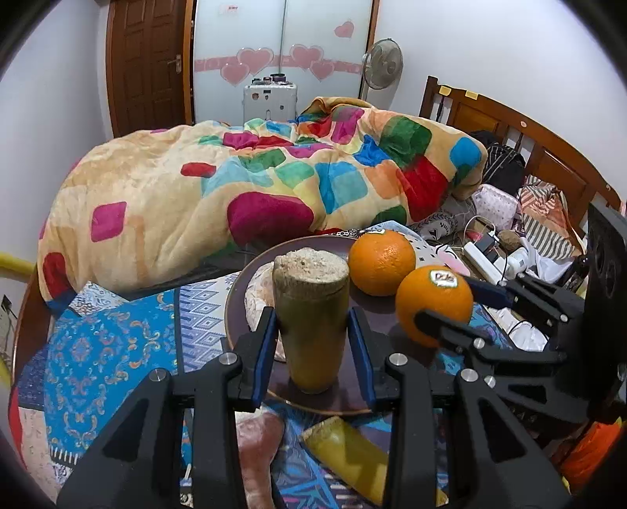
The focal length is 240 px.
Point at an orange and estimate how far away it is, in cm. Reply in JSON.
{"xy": [379, 259], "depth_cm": 20.6}
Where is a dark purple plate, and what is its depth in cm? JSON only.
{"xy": [340, 400], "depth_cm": 14.8}
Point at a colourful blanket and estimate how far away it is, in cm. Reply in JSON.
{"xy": [144, 209], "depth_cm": 36.6}
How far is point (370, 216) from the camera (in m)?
0.50
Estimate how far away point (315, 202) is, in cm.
46.1
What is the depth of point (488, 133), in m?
0.89
